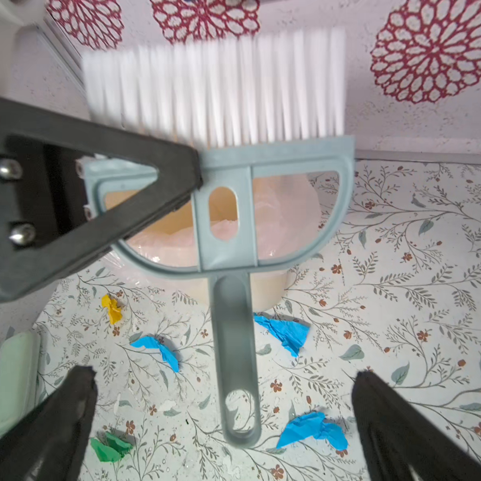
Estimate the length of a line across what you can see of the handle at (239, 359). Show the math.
Actual size ≈ 1.8 cm
Edge pixels: (215, 361), (255, 358)
Size in pixels = √((255 − 215)² + (361 − 358)²) = 40 px
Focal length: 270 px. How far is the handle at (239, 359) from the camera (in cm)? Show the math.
Depth = focal length × actual size ÷ size in pixels = 270 × 1.8 ÷ 40 = 12.2 cm
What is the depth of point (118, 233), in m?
0.095
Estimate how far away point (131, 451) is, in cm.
43.3
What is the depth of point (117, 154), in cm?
9.4
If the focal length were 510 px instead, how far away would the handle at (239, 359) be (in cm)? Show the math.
Depth = focal length × actual size ÷ size in pixels = 510 × 1.8 ÷ 40 = 22.9 cm
